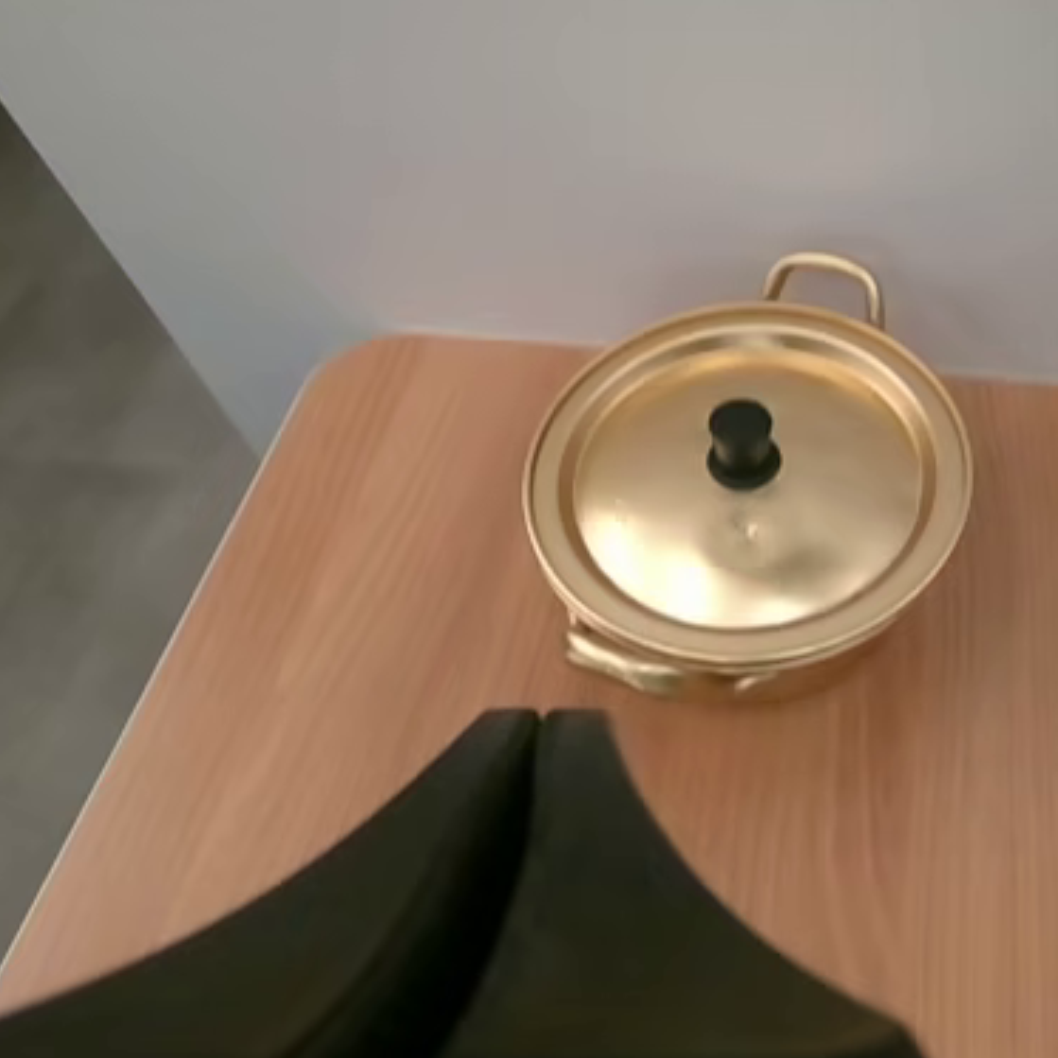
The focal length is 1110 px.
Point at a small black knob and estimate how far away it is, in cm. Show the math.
Location: (741, 460)
Edge pixels: (743, 401), (743, 489)
Apparent size = 489 - 401 = 88 px
Physical size ≈ 3.3 cm
Depth = focal length × physical size / apparent size = 1110 × 3.3 / 88 = 41.6 cm
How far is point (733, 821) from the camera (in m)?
0.411
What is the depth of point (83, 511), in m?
1.585
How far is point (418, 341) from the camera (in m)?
0.581
